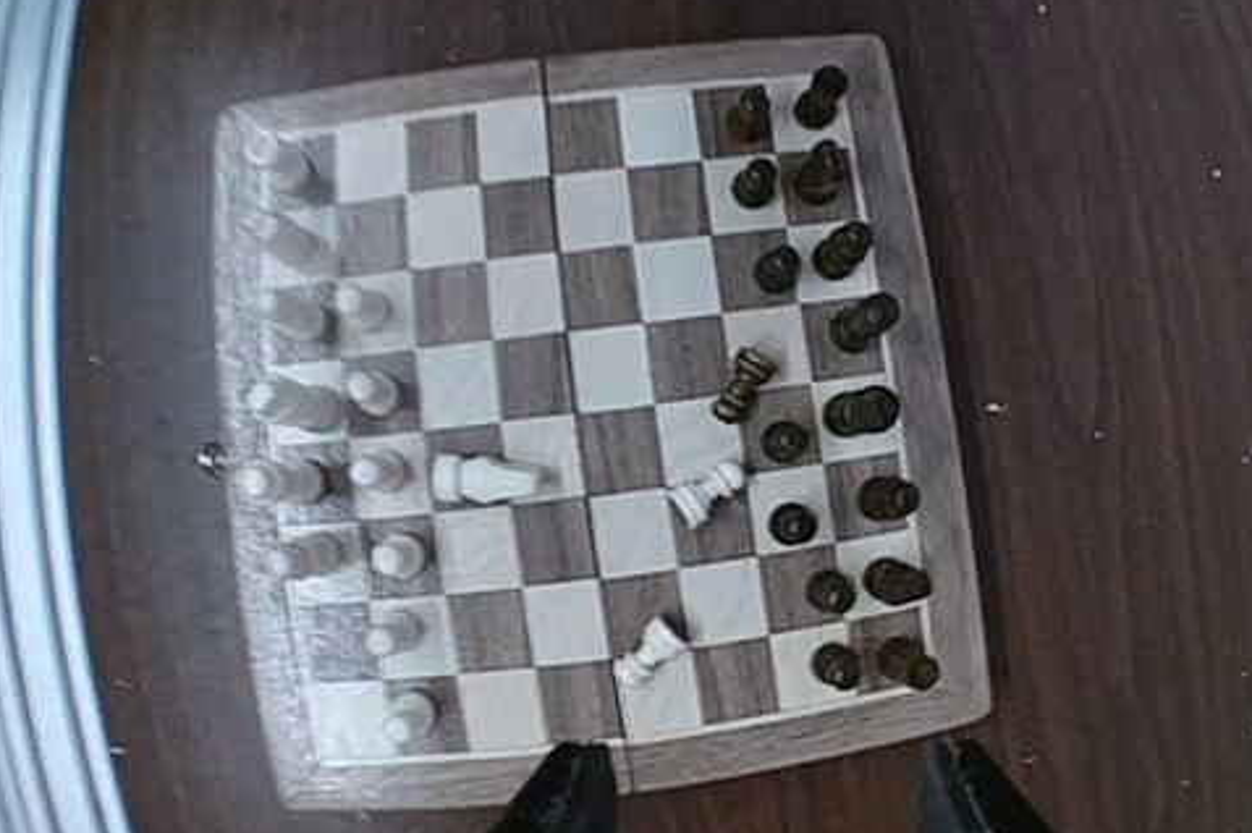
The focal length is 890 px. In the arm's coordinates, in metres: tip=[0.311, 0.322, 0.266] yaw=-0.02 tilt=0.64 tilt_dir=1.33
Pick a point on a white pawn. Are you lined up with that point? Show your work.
White pawn: pixel (724, 483)
Spot straight below the gripper: (665, 593)
Offset right in the picture ≈ 0.021 m
Offset up in the picture ≈ 0.040 m
Picture right, in the arm's axes = (cos(yaw), sin(yaw)) = (cos(-0.02), sin(-0.02)) = (1.000, -0.020)
Picture up, in the arm's axes = (-sin(yaw), cos(yaw)) = (0.020, 1.000)
Move = offset right · picture right + offset up · picture up = 0.021 · (1.000, -0.020) + 0.040 · (0.020, 1.000) = (0.022, 0.040) m
Goal = tip + move = (0.311, 0.322) + (0.022, 0.040) = (0.333, 0.362) m
Length of the move = √(0.022² + 0.040²) = 0.046 m
Lined up (within 0.02 m)? 0.046 ≥ 0.02, so no
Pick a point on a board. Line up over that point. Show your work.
Board: pixel (548, 229)
Spot straight below the gripper: (665, 593)
Offset right in the picture ≈ -0.045 m
Offset up in the picture ≈ 0.136 m
Picture right, in the arm's axes = (cos(yaw), sin(yaw)) = (cos(-0.02), sin(-0.02)) = (1.000, -0.020)
Picture up, in the arm's axes = (-sin(yaw), cos(yaw)) = (0.020, 1.000)
Move = offset right · picture right + offset up · picture up = -0.045 · (1.000, -0.020) + 0.136 · (0.020, 1.000) = (-0.042, 0.137) m
Goal = tip + move = (0.311, 0.322) + (-0.042, 0.137) = (0.269, 0.459) m
Length of the move = √((-0.042)² + 0.137²) = 0.143 m
Lined up before moving (within 0.02 m)? 0.143 ≥ 0.02, so no
